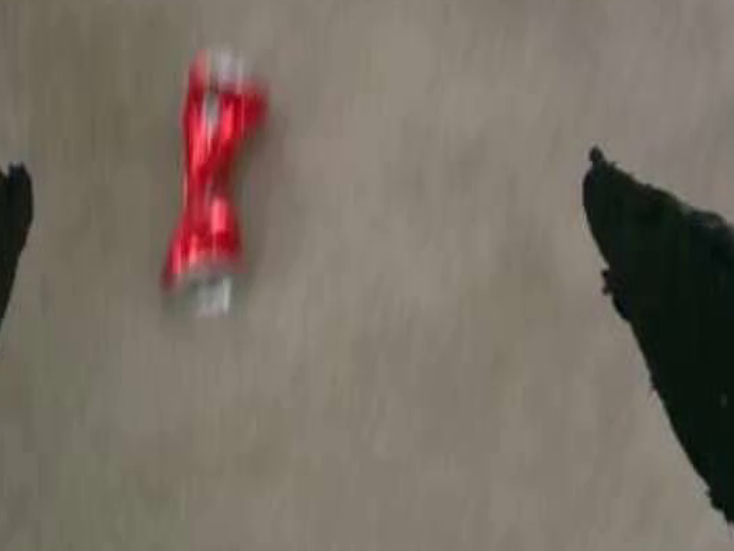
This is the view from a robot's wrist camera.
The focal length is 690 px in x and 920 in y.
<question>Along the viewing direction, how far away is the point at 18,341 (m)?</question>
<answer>Close to 0.405 metres.</answer>
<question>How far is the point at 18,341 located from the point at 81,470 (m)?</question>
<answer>Around 0.075 metres, point to point.</answer>
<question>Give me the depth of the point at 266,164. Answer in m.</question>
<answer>Looks like 0.439 metres.</answer>
